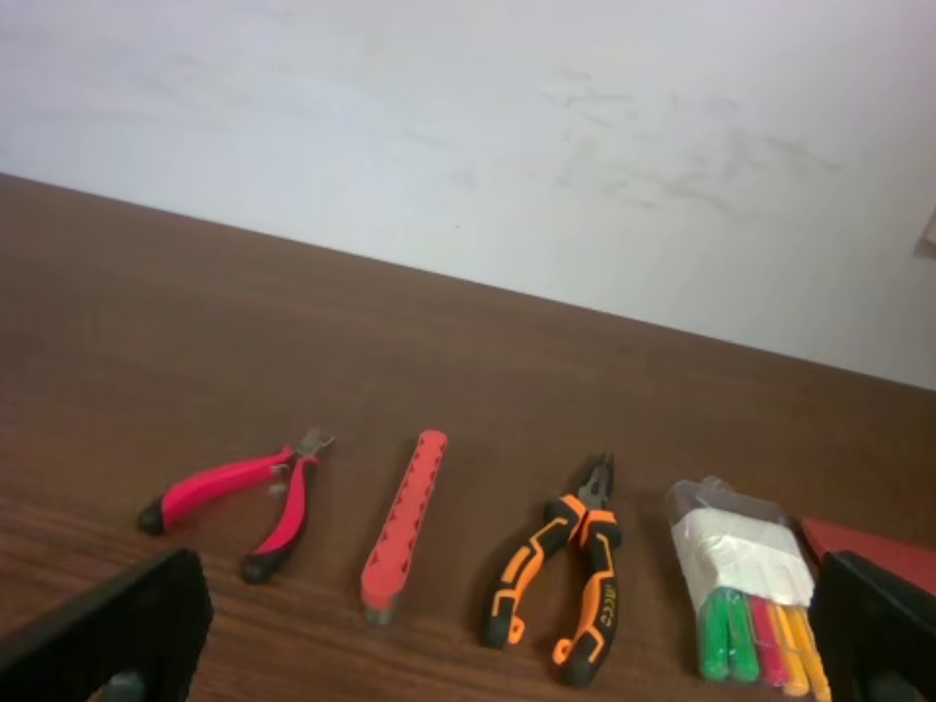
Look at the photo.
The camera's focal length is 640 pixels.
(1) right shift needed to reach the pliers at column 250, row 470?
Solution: no
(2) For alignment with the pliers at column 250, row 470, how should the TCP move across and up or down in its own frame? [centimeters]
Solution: left by 13.4 / down by 12.5
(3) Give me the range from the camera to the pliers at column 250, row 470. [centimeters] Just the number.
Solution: 33.1
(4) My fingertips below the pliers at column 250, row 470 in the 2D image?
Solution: yes
